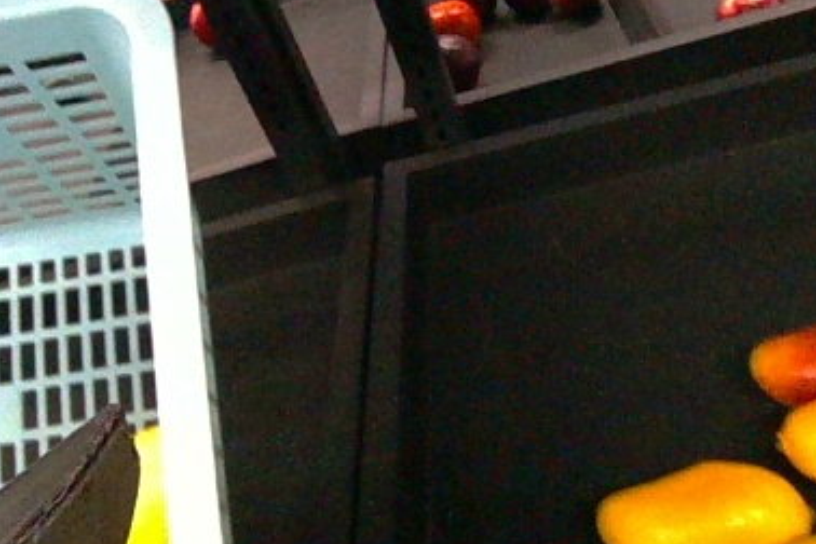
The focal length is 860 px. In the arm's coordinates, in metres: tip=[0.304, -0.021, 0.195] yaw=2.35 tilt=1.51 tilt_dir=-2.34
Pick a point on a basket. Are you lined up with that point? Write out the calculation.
Basket: pixel (171, 357)
Spot straight below the gripper: below the image
Error right in the image ~ -0.129 m
Error up in the image ~ 0.160 m
Image right, in the arm's axes = (cos(yaw), sin(yaw)) = (cos(2.35), sin(2.35)) = (-0.703, 0.711)
Image up, in the arm's axes = (-sin(yaw), cos(yaw)) = (-0.711, -0.703)
Move = error right * image right + error up * image up = -0.129 * (-0.703, 0.711) + 0.160 * (-0.711, -0.703) = (-0.023, -0.204) m
New position = tip + move = (0.304, -0.021) + (-0.023, -0.204) = (0.281, -0.225) m
Length of the move = sqrt((-0.023)**2 + (-0.204)**2) = 0.205 m
Lined up (within 0.02 m)? 0.205 >= 0.02, so no
